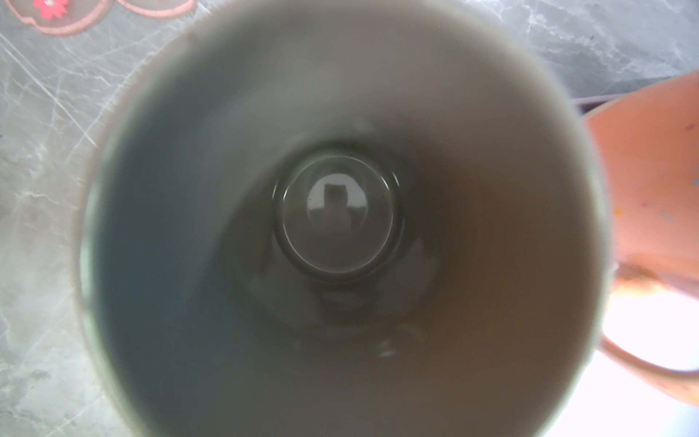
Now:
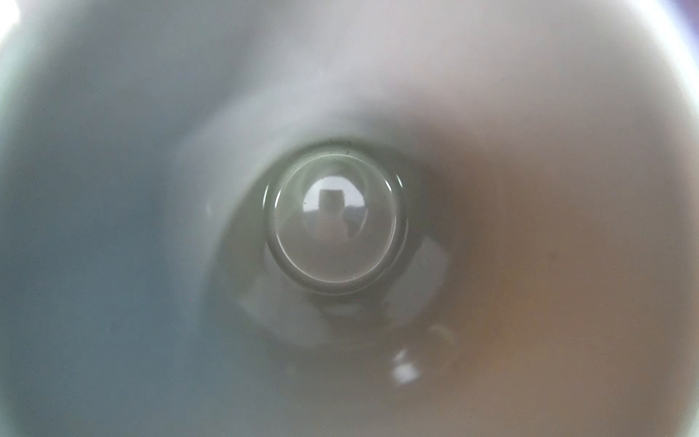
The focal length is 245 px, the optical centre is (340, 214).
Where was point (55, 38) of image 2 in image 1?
out of view
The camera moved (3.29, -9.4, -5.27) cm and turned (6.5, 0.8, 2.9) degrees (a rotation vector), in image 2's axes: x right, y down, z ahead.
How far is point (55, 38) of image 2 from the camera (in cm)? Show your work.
Match in image 1: out of view, so can't triangulate
Depth: about 4.7 cm
